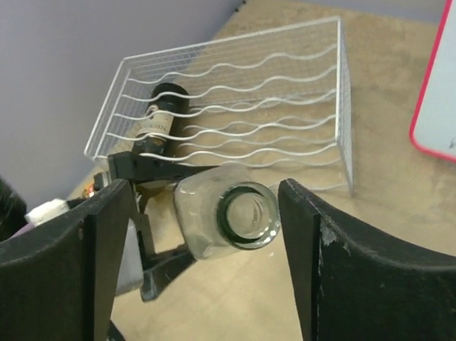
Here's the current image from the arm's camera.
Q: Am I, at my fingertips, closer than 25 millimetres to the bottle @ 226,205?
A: yes
